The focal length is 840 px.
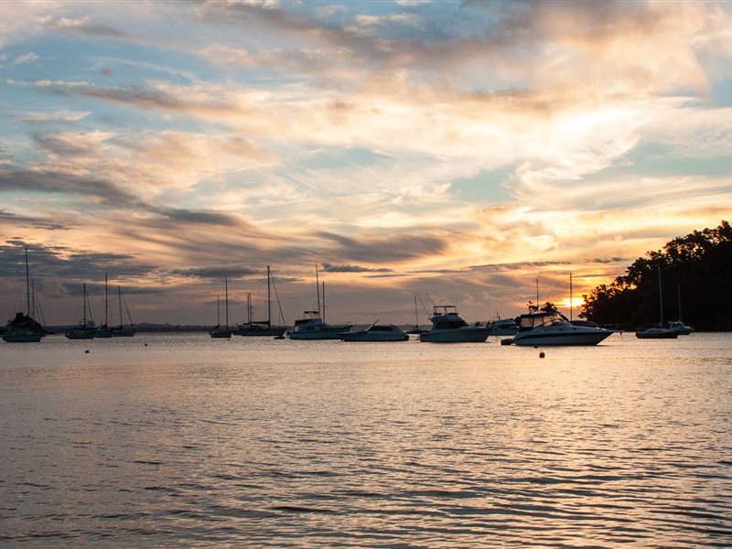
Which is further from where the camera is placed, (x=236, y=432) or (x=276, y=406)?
(x=276, y=406)

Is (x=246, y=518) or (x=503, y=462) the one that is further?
(x=503, y=462)

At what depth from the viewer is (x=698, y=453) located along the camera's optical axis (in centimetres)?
2387

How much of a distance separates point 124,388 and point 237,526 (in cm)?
4110

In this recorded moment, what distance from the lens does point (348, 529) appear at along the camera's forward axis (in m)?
16.6

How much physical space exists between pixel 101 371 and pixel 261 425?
50.1 meters

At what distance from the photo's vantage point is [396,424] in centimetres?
3273

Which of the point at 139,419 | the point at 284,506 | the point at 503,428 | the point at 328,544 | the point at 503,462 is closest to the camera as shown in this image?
the point at 328,544

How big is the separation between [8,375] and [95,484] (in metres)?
57.2

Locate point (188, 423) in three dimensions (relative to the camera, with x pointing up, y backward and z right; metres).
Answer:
(-6.15, -35.06, -7.34)

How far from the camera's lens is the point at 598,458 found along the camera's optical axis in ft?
77.0

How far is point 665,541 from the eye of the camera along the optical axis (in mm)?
14869

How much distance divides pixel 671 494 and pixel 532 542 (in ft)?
17.0

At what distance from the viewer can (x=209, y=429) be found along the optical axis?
32.7 m

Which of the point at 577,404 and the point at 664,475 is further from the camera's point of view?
the point at 577,404

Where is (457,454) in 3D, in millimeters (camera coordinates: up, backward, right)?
(-5369, -24927, 2719)

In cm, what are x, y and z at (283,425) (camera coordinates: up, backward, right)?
(-599, -3355, -328)

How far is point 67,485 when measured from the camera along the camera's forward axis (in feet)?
72.5

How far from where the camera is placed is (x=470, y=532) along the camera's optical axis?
16060mm

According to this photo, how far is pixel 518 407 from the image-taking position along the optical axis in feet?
125

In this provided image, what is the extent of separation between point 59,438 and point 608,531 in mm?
22070

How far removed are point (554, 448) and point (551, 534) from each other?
33.5 ft

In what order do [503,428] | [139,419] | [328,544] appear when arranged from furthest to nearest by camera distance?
[139,419] > [503,428] > [328,544]
